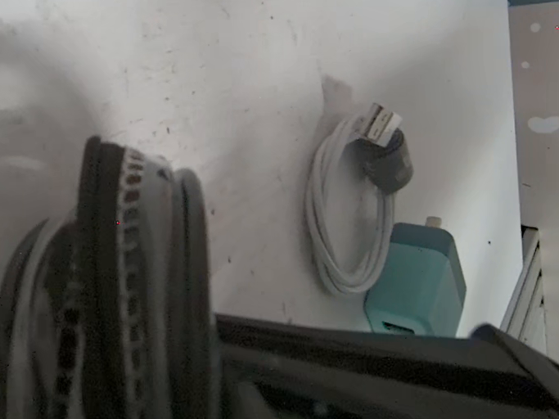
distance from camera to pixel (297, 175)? 0.206 m
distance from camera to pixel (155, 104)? 0.133 m
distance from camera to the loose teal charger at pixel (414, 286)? 0.263 m
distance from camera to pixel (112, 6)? 0.116 m
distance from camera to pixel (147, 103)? 0.131 m
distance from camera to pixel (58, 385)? 0.088 m
